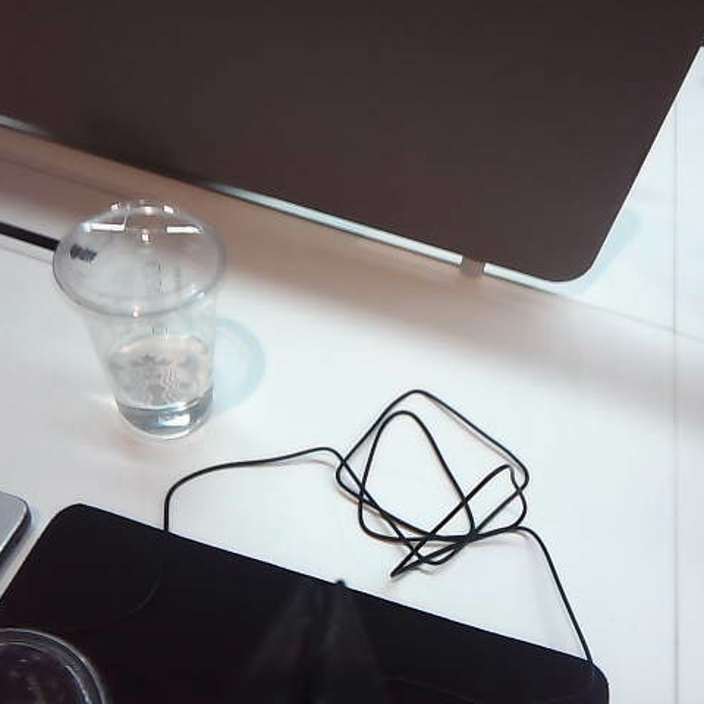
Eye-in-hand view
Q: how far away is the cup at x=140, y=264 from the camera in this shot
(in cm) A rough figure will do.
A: 39 cm.
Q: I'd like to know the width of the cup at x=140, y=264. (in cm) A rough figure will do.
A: I'd say 8 cm.
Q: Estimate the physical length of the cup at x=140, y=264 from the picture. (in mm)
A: I make the cup at x=140, y=264 about 153 mm.
